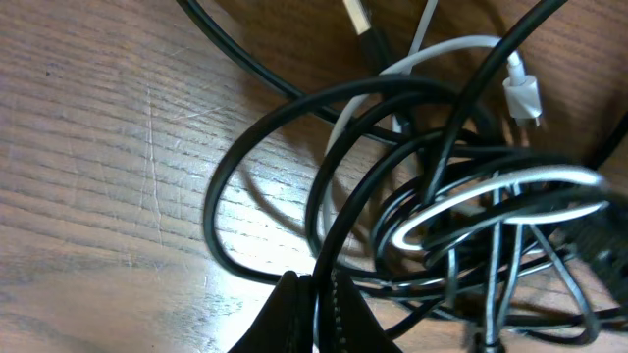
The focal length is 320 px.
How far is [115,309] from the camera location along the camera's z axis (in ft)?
0.488

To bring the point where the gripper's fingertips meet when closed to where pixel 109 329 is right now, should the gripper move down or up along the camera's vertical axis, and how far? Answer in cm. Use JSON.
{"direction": "down", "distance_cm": 4.1}

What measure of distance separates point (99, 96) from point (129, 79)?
0.042 feet

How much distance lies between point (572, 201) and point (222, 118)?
0.413 ft

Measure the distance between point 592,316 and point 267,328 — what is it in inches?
6.93

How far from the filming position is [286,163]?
128 mm

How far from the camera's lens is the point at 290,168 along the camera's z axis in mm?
129

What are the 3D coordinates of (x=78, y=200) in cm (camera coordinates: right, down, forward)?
(-9.6, 0.9, 12.7)

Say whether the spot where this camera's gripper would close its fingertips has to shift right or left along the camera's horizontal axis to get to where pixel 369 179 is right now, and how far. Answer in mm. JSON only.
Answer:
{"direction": "right", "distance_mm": 20}

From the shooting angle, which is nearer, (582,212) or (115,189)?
(582,212)

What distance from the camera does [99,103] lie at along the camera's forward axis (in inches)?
4.47

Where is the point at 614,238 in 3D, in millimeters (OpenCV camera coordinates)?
(96, 20, 102)

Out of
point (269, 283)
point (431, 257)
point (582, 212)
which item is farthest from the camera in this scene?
point (269, 283)

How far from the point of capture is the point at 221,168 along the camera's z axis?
0.125m

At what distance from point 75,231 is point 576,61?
0.696 feet

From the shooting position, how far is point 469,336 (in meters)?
0.171

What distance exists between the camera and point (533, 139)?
0.132 m

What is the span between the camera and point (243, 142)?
0.121 metres

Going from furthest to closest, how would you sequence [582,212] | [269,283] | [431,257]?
1. [269,283]
2. [431,257]
3. [582,212]

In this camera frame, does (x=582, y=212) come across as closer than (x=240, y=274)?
Yes

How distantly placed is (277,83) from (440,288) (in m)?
0.111

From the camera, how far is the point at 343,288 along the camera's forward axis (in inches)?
3.12

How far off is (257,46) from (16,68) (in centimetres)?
8.2

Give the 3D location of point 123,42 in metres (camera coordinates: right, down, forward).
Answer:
(-0.065, -0.046, 0.107)

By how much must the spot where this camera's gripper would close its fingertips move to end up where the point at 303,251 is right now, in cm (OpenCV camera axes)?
(-0.5, 0.0, 4.9)

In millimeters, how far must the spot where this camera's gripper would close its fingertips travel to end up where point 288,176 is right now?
50
